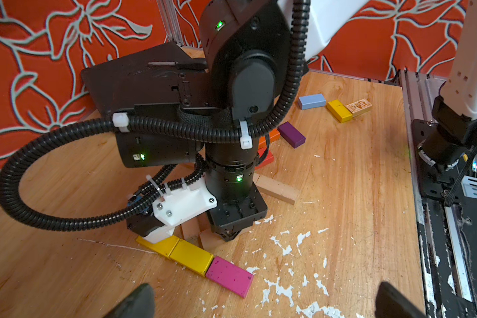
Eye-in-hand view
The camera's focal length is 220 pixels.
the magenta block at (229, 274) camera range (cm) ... 31.0
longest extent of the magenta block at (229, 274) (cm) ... 6.2
